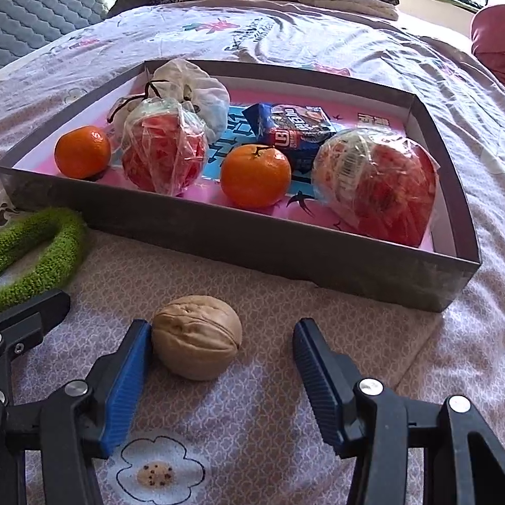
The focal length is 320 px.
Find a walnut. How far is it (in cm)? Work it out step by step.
Position in the image: (198, 338)
Opposite edges: (151, 338), (242, 338)
Apparent size = 242 − 151 = 91 px
Physical size ≈ 3.2 cm
Depth = focal length × physical size ÷ apparent size = 320 × 3.2 ÷ 91 = 11.3 cm
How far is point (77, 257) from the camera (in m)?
0.146
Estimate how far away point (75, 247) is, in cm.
14.6
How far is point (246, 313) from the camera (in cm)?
13.4
